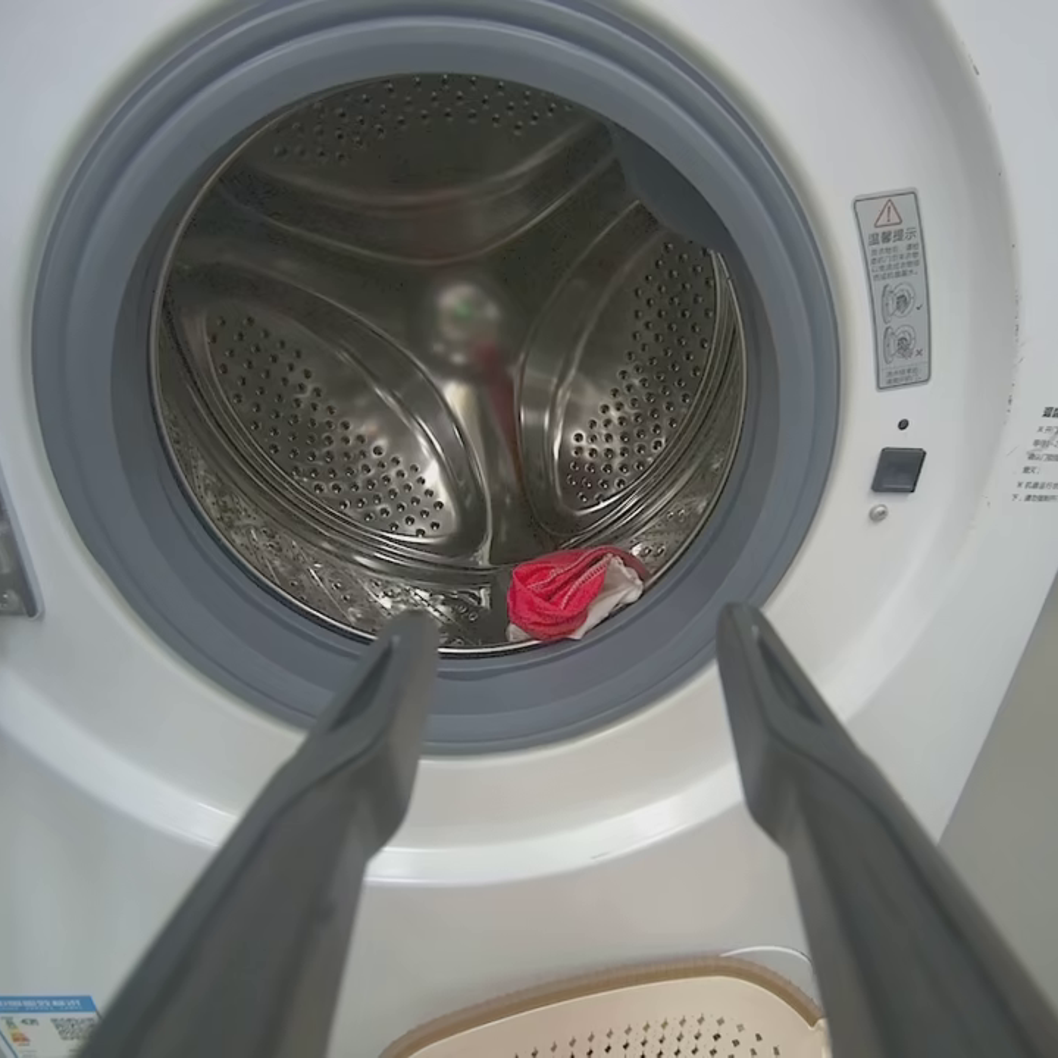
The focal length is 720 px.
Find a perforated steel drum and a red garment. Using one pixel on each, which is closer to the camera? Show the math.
Perforated steel drum: pixel (447, 347), depth ≈ 61.1 cm
Red garment: pixel (557, 578), depth ≈ 40.1 cm
Compare the depths: 40.1 < 61.1
Answer: red garment
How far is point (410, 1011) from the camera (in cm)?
42.0
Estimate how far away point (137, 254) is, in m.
0.244
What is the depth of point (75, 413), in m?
0.263
